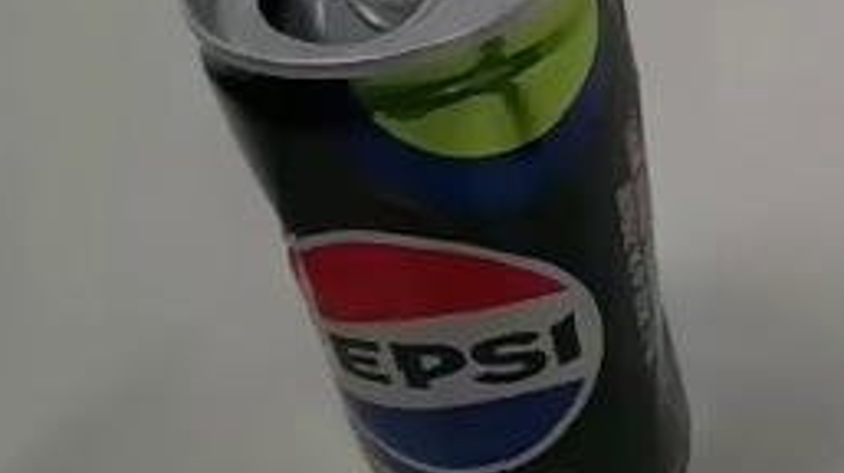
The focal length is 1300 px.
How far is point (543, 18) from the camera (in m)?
0.140
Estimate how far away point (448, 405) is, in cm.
17.2
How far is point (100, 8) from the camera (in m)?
0.365
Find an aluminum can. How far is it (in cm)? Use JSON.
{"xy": [444, 198], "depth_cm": 14.8}
